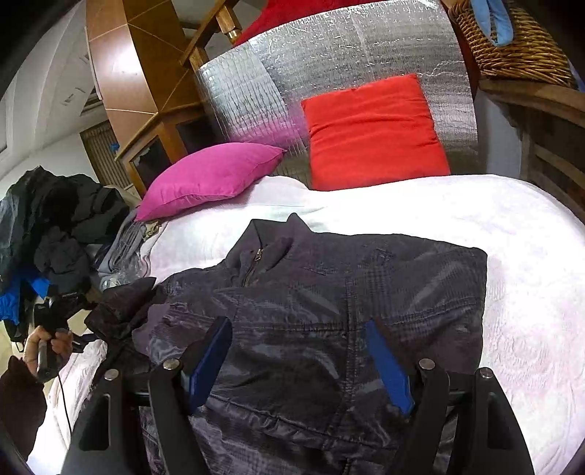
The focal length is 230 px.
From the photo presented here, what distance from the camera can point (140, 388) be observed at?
59 mm

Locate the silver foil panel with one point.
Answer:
[329,48]

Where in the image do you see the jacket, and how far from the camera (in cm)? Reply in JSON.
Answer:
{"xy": [329, 311], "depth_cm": 21.0}

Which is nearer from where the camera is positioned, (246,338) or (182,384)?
(182,384)

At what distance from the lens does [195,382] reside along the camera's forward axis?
0.216 feet

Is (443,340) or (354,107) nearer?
(443,340)

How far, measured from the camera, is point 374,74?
51.1cm

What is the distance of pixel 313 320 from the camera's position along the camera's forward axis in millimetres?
210

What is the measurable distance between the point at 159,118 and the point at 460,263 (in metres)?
0.945

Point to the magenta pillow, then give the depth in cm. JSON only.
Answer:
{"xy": [208, 175], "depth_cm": 45.0}

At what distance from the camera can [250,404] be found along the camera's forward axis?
6.14 inches

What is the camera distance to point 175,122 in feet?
2.161

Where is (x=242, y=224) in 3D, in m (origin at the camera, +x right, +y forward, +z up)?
(-0.110, 0.451, 0.069)

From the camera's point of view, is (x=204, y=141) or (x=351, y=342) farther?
(x=204, y=141)

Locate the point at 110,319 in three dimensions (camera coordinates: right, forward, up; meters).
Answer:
(-0.319, 0.277, -0.105)

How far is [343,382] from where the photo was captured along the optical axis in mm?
147

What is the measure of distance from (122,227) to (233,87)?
0.646 metres

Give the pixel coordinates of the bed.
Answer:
[530,292]

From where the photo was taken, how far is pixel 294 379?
165mm

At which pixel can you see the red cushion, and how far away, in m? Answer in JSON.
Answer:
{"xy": [373, 132], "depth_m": 0.515}

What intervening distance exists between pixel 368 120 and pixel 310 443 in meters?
0.681

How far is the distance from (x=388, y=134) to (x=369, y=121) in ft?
0.234
